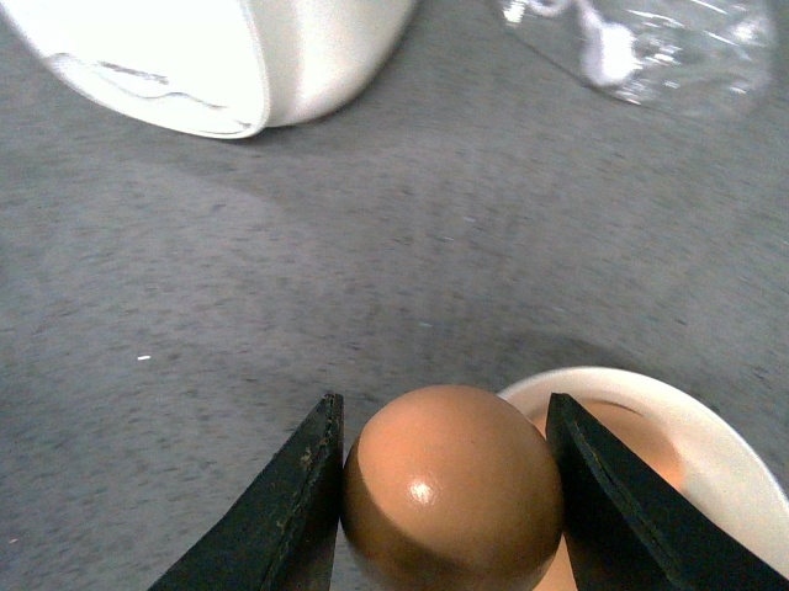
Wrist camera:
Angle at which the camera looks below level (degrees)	63
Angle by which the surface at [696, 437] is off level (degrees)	55
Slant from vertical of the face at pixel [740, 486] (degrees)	24
